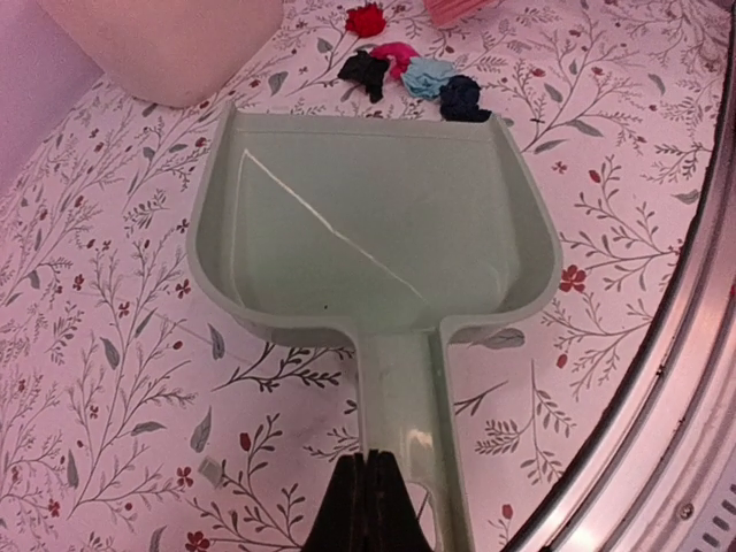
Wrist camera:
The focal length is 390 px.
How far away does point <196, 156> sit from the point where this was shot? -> 12.4 inches
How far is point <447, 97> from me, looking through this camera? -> 10.2 inches
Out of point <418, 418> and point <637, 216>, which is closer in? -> point <418, 418>
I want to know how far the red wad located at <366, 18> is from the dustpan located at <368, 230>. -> 10.4 inches
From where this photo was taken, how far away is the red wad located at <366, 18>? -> 12.4 inches
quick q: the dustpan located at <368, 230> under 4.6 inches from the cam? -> no
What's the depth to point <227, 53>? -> 12.8 inches
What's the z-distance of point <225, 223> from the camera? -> 6.1 inches
